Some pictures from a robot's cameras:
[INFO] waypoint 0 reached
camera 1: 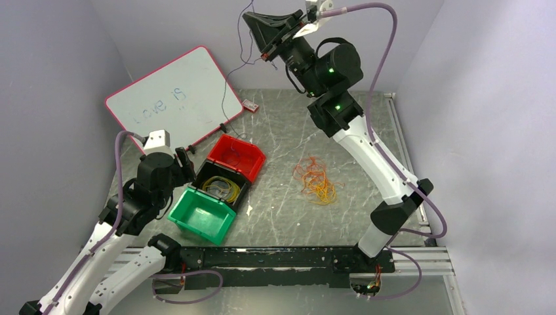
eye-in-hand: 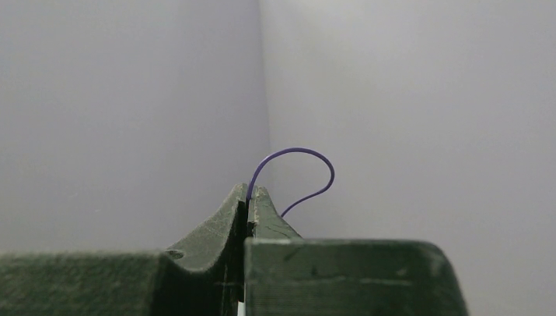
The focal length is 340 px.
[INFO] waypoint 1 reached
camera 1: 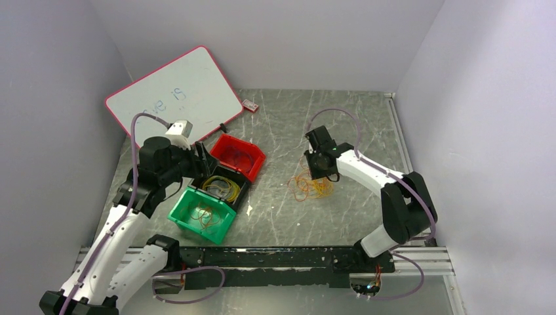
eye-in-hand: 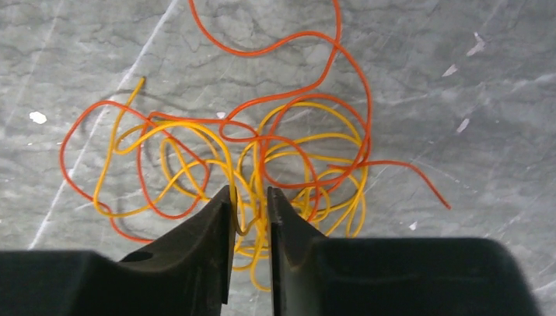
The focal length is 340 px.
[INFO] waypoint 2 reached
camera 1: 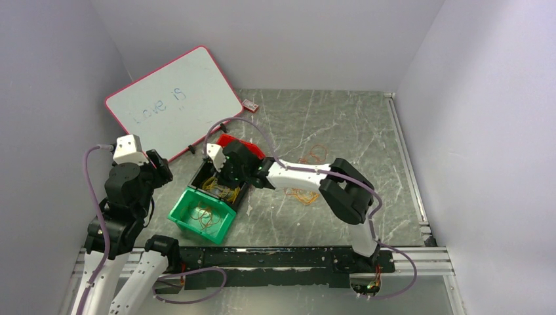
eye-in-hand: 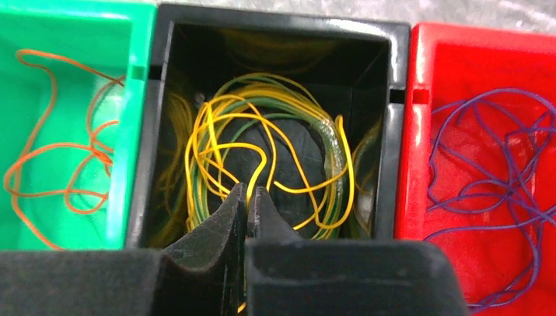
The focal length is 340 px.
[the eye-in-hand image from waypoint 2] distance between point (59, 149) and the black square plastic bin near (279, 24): 18.1 cm
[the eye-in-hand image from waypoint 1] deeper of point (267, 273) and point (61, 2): point (267, 273)
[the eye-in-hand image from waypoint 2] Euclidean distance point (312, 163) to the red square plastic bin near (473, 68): 10.5 cm
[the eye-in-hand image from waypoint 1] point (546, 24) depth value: 16.3 cm
